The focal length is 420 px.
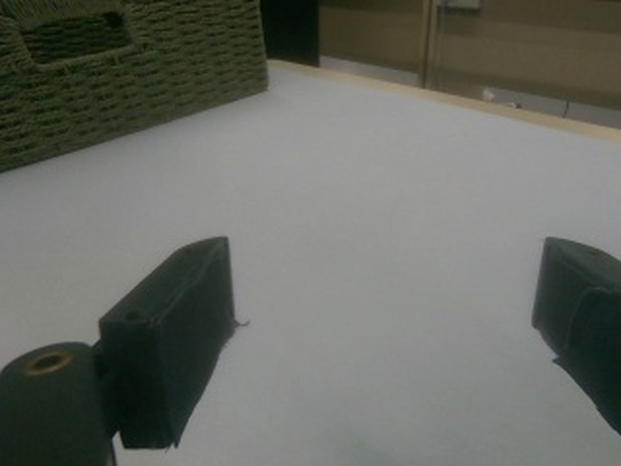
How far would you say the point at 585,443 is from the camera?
0.475ft

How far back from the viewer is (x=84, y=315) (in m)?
0.221

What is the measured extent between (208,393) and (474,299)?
13.3cm

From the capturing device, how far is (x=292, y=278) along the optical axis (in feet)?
0.762

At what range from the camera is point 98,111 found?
15.38 inches

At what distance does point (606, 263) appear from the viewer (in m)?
0.079

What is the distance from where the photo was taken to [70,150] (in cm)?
38.7

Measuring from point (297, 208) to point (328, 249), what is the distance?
0.171ft

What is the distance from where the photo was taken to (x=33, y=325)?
0.714 ft

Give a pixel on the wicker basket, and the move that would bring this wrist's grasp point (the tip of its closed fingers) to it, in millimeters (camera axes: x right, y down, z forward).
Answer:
(82, 80), offset (-211, -136, 262)

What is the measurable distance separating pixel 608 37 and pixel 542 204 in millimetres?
1607

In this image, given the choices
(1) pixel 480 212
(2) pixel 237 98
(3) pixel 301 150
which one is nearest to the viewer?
(1) pixel 480 212

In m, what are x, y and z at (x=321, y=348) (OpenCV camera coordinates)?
(0.005, 0.052, 0.192)

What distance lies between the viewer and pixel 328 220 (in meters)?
0.278

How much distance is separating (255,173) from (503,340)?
0.222 m

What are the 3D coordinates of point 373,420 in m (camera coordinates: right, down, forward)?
(0.025, 0.072, 0.161)

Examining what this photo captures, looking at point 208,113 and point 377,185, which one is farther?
point 208,113

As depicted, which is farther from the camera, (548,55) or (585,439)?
(548,55)
